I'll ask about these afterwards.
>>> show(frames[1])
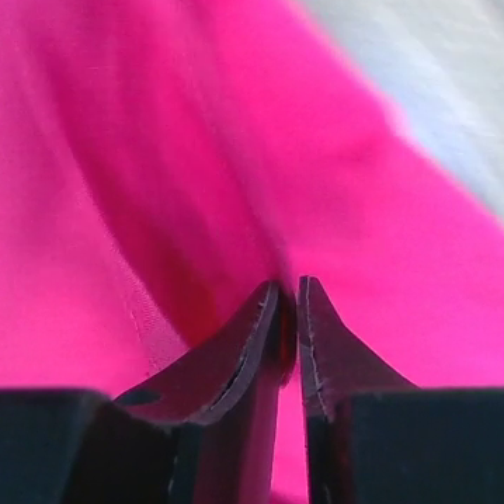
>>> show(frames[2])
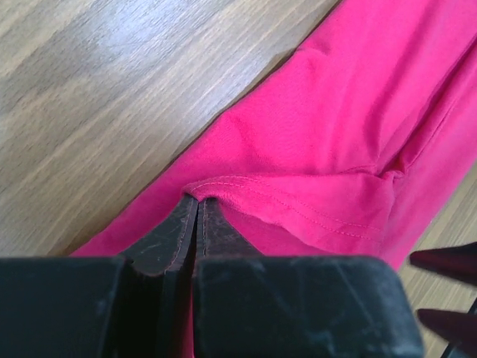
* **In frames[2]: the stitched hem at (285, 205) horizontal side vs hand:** right
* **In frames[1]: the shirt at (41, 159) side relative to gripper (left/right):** left
